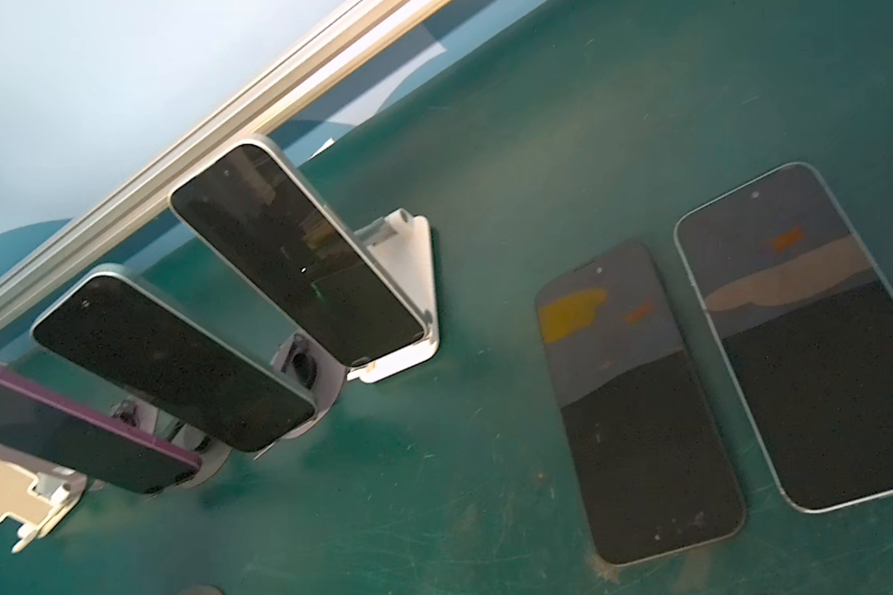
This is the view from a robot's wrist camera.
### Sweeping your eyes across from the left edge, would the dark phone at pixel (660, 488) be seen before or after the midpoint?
After.

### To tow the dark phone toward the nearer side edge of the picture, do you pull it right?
Yes.

